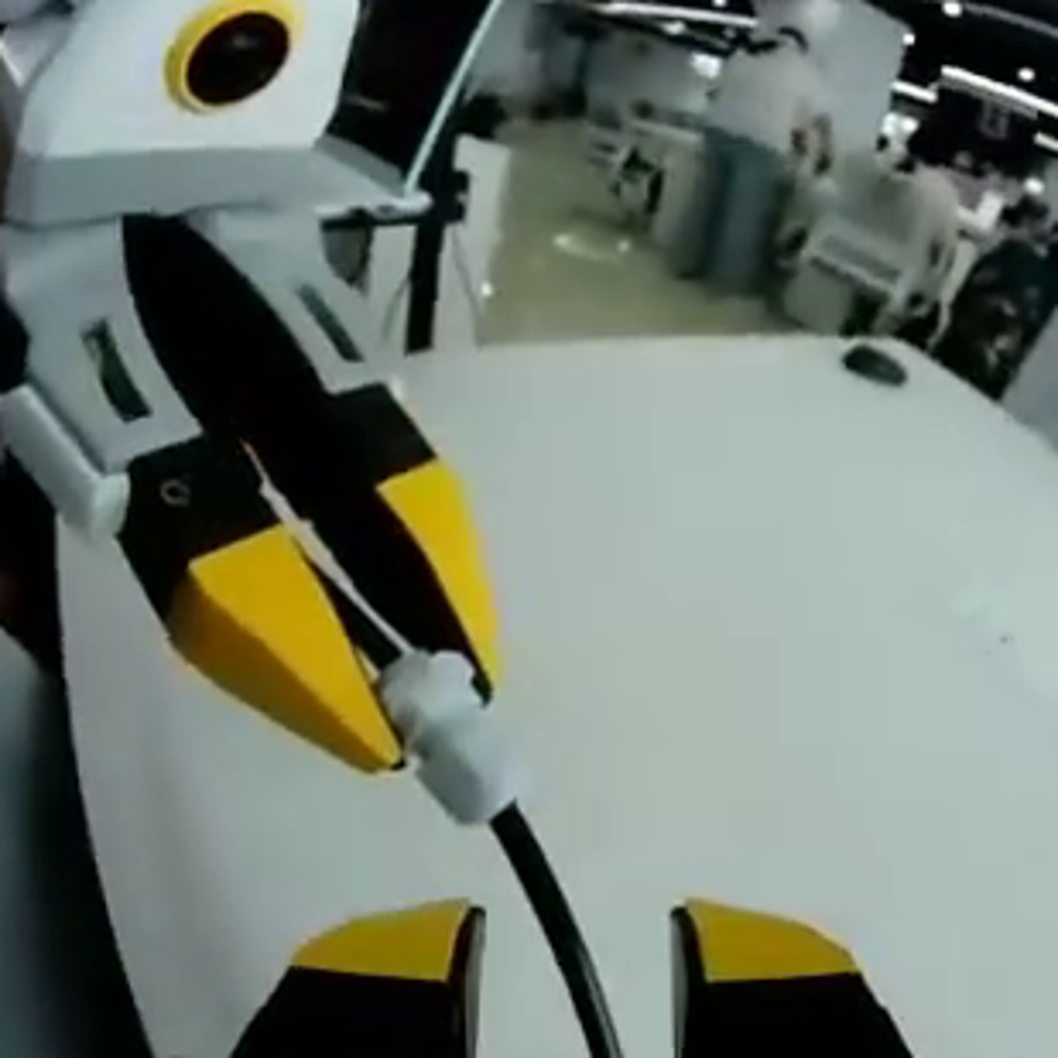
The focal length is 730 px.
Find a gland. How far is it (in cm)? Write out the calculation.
Pixel: (443, 720)
Edges: (400, 653), (498, 813)
Size in pixels = √((498 - 400)² + (813 - 653)²) = 188 px
Actual size ≈ 3.3 cm
Distance = focal length × actual size / size in pixels = 730 × 3.3 / 188 = 12.8 cm
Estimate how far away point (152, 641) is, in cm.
33.9
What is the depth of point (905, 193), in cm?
242.3
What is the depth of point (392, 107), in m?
0.575
